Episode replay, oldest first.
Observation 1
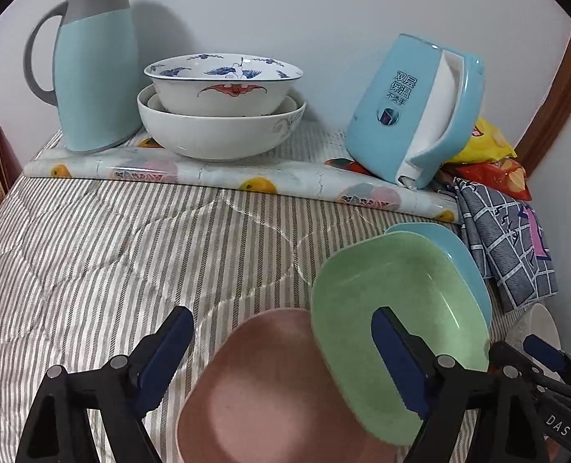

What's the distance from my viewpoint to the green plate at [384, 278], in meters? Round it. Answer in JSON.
{"result_m": 0.18}
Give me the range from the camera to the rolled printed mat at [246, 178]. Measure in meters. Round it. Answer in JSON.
{"result_m": 0.25}
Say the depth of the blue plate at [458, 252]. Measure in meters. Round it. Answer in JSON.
{"result_m": 0.25}
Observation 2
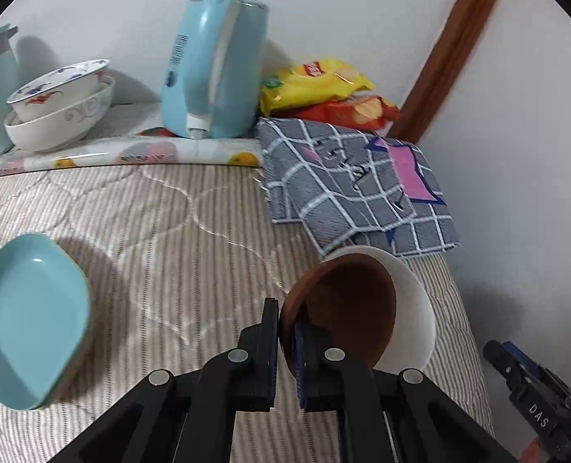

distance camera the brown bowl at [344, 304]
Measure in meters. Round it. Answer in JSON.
{"result_m": 0.13}
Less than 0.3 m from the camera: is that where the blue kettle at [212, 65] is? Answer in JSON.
{"result": true}
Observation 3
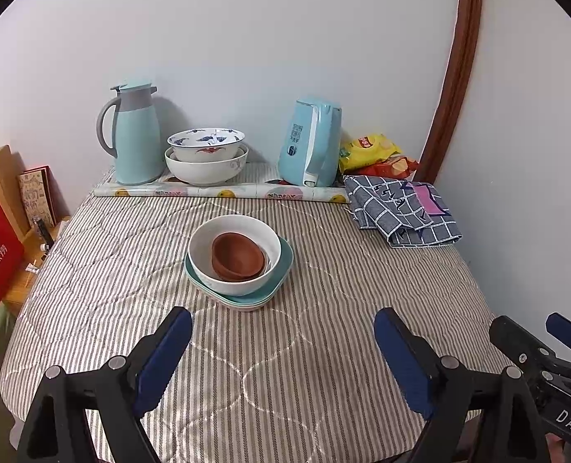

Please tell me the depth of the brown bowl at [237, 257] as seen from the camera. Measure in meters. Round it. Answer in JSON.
{"result_m": 0.34}
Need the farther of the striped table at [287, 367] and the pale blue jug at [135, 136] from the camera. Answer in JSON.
{"result": "pale blue jug"}
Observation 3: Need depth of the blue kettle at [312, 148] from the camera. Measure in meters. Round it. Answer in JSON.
{"result_m": 0.52}
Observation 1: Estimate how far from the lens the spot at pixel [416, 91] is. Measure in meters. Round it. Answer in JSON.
{"result_m": 0.23}
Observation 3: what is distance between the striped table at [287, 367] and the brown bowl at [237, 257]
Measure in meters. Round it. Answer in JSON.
{"result_m": 0.16}
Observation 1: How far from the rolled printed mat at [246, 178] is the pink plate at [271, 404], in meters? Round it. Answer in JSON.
{"result_m": 0.20}
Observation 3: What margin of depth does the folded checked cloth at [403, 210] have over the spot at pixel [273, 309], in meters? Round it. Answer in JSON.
{"result_m": 0.18}
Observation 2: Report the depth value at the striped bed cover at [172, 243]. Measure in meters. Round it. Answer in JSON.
{"result_m": 0.23}
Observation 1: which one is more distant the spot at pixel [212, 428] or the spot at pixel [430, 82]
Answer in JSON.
{"result": "spot at pixel [430, 82]"}
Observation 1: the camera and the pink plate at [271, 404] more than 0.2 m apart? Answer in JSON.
{"result": false}
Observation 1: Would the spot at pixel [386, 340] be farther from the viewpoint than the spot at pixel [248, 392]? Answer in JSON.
{"result": false}
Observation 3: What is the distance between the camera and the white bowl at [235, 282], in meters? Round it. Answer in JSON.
{"result_m": 0.31}
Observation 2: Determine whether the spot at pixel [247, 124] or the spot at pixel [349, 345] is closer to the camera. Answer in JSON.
{"result": "spot at pixel [349, 345]"}
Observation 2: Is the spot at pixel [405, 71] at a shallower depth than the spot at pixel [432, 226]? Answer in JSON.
{"result": false}
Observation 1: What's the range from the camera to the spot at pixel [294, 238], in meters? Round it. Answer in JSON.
{"result_m": 0.24}
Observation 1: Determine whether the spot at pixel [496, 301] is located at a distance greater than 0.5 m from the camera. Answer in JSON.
{"result": false}
